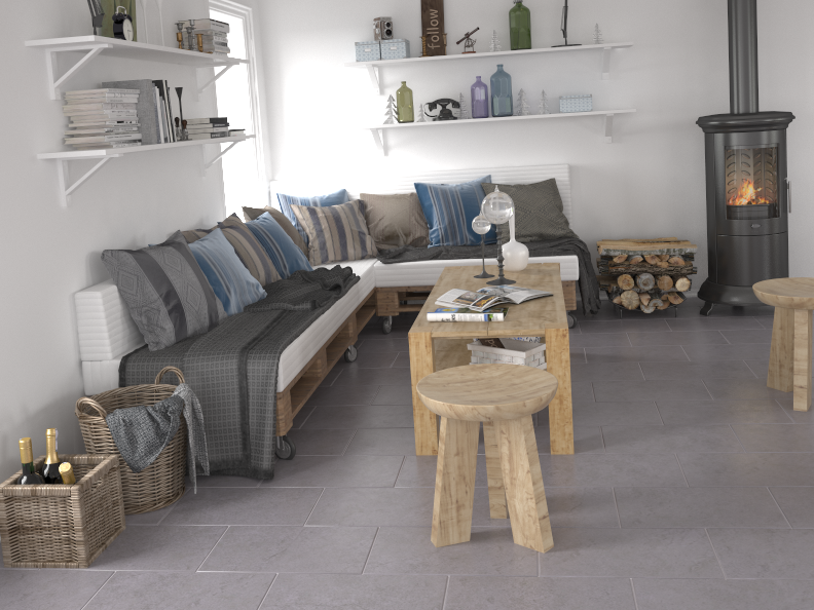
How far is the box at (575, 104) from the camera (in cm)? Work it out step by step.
Opposite edges: (559, 104), (592, 102)
Real size ≈ 21.3 cm
Size in the image = √((592 - 559)² + (104 - 102)²) = 33 px
Focal length ≈ 910 px
Depth = focal length · real size / size in the image = 910 · 21.3 / 33 = 587.4 cm
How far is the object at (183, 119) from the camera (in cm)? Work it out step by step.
Opposite edges: (179, 86), (184, 140)
Real size ≈ 26.1 cm
Size in the image = √((184 - 179)² + (140 - 86)²) = 54 px
Depth = focal length · real size / size in the image = 910 · 26.1 / 54 = 439.8 cm
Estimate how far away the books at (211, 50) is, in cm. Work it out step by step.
Opposite edges: (181, 46), (229, 49)
Real size ≈ 25.5 cm
Size in the image = √((229 - 181)² + (49 - 46)²) = 48 px
Depth = focal length · real size / size in the image = 910 · 25.5 / 48 = 483.4 cm
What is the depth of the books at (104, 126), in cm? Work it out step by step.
Opposite edges: (68, 127), (139, 127)
Real size ≈ 28.8 cm
Size in the image = 139 - 68 = 71 px
Depth = focal length · real size / size in the image = 910 · 28.8 / 71 = 369.1 cm
